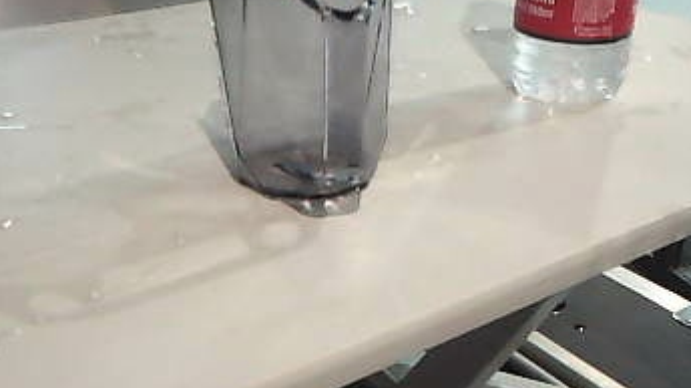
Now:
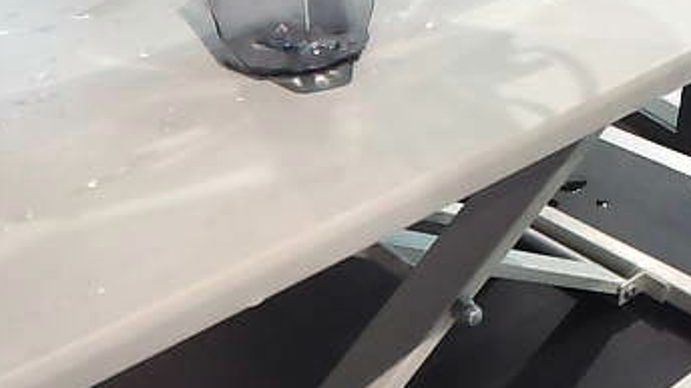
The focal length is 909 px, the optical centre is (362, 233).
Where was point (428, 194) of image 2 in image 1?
[425, 332]
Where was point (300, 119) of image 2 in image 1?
[307, 243]
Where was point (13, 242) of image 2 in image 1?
[25, 344]
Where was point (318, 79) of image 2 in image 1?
[327, 204]
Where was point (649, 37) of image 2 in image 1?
[639, 193]
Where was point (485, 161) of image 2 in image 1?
[480, 303]
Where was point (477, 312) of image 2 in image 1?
out of view
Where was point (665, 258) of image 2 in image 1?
out of view
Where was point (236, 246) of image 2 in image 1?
[240, 368]
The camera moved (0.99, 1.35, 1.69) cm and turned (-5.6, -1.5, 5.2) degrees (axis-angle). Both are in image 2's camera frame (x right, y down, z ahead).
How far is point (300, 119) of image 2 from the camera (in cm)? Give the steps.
Match in image 1: (307, 243)
Lens distortion: small
With the camera's turn undone = (307, 243) rotated by (5.6, 1.5, -5.2) degrees = (328, 158)
Disparity in y = 158 - 119 = 39 px
Pixels from centre = 158 - 233 = -75 px
Depth = (focal length * move down - pixels from centre * move ahead) / disparity = (909 * 1.35 - (-75) * 1.69) / 39 = (1227.15 - (-126.75)) / 39 = 1353.9 / 39 = 34.7 cm
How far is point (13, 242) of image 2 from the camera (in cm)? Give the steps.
Match in image 1: (25, 344)
Lens distortion: small
With the camera's turn undone = (25, 344) rotated by (5.6, 1.5, -5.2) degrees = (62, 283)
Disparity in x = 62 - 13 = 49 px
Pixels from centre = 62 - 362 = -300 px
Depth = (focal length * move right - pixels from centre * move ahead) / disparity = (909 * 0.99 - (-300) * 1.69) / 49 = (899.91 - (-507)) / 49 = 1406.91 / 49 = 28.7 cm
